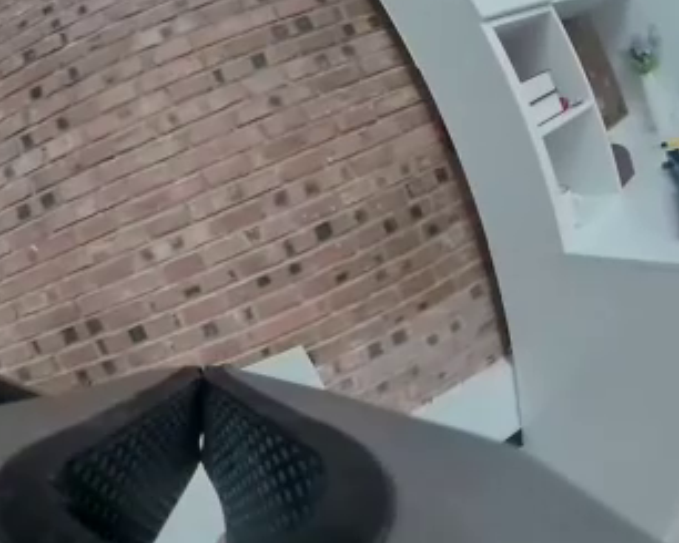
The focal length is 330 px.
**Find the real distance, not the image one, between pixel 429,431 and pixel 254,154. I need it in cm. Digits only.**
78.4

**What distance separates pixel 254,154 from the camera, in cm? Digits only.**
76.6

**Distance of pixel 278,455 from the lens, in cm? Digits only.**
8.0

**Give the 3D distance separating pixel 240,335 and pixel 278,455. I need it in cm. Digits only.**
78.9

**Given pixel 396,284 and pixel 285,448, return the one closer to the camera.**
pixel 285,448

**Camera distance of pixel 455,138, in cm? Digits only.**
86.6

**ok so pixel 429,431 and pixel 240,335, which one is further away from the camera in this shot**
pixel 240,335

